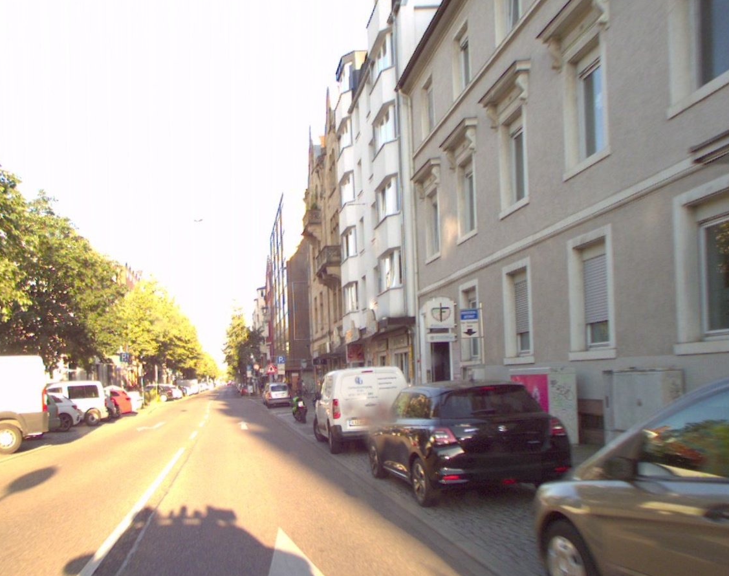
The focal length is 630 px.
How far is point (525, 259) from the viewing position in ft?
50.7

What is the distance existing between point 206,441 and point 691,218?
1178 centimetres

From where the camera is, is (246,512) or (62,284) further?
(62,284)

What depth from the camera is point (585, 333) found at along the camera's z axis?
527 inches

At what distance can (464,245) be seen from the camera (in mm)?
19236

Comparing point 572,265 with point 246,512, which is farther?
point 572,265

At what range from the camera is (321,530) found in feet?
21.0

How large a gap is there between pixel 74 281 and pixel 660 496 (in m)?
32.8

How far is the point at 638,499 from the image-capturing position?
3.60 meters

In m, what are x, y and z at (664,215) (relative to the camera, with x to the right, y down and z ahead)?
(4.35, -0.99, 11.14)

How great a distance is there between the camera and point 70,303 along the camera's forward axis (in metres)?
30.0

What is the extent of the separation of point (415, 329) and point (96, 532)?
1837cm

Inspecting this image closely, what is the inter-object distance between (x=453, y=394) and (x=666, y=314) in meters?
4.70

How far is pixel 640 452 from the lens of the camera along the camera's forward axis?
3.72 metres

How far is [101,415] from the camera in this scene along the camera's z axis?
23152 millimetres

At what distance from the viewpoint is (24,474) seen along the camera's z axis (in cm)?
985

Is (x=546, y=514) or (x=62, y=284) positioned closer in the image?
(x=546, y=514)

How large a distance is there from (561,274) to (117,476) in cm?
956

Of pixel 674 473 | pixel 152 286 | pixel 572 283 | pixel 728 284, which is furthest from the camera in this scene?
pixel 152 286

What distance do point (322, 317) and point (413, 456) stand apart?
3780 cm

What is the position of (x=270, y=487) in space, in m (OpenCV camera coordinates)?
(-1.43, 2.95, 9.11)

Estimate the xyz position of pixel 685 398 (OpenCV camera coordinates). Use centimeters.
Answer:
(157, 59, 362)

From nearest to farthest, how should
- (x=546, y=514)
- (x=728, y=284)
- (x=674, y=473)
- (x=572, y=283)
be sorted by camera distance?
(x=674, y=473) < (x=546, y=514) < (x=728, y=284) < (x=572, y=283)
